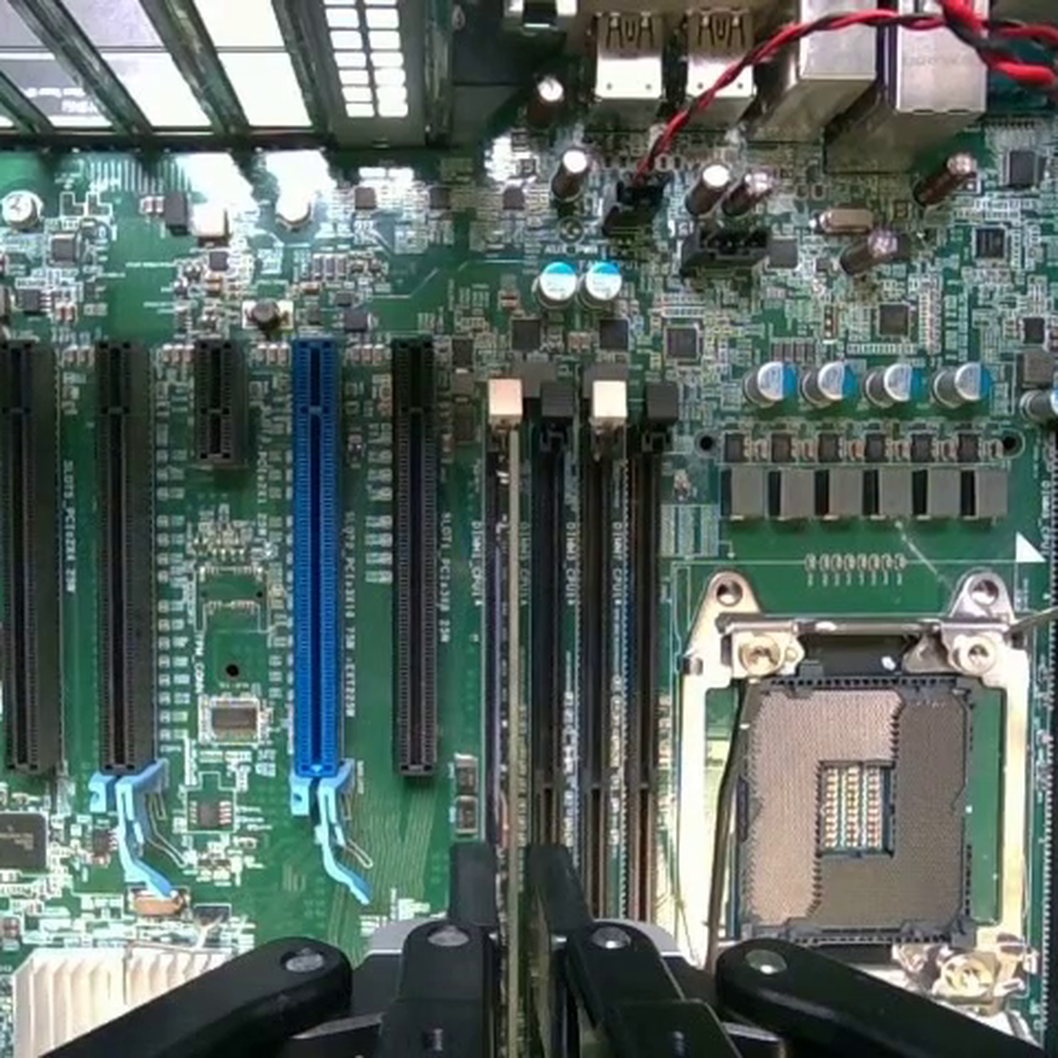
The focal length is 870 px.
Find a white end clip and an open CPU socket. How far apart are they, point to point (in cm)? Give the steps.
White end clip: at (505, 402), depth ≈ 16.8 cm
Open CPU socket: at (854, 796), depth ≈ 18.8 cm
Gap in the image plane ≈ 11.3 cm
Depth gap = 18.8 − 16.8 = 2.0 cm
Distance = √(gap in the image plane² + depth gap²) = √(11.3² + 2.0²) = 11.5 cm
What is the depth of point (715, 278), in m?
0.187
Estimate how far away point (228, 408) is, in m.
0.178
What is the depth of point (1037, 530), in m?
0.188
